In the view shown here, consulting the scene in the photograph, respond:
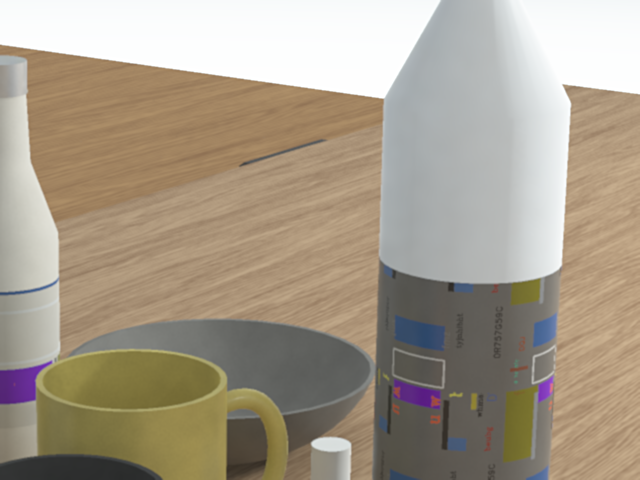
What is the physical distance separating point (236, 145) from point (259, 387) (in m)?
4.190

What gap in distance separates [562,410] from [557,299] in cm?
27.3

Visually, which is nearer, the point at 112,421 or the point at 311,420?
the point at 112,421

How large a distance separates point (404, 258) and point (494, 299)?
4.6cm

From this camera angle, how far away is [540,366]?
924mm

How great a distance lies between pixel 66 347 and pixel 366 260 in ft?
1.011

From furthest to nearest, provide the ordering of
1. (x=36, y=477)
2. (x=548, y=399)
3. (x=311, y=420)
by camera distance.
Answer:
(x=311, y=420) → (x=548, y=399) → (x=36, y=477)

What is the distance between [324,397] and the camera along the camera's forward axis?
115.1 centimetres

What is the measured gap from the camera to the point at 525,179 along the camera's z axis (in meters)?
0.890

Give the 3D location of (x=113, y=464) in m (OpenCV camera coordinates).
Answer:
(-0.091, 0.099, 0.856)

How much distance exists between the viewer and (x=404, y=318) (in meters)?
0.917

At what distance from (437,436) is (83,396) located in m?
0.176

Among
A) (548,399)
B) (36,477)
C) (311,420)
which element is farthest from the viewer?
(311,420)

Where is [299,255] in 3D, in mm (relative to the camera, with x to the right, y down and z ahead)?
(-16, 12, 1521)

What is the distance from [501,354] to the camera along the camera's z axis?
909mm

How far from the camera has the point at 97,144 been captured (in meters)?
5.324

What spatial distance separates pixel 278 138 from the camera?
545.3 cm

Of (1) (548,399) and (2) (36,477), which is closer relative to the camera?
(2) (36,477)

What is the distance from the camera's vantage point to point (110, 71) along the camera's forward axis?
21.064 ft

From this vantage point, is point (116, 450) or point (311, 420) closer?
point (116, 450)

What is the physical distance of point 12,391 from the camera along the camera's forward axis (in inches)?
40.24

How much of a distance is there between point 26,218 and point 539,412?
0.284 meters

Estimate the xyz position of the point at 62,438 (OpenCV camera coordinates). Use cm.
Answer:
(-11.8, 9.1, 88.9)
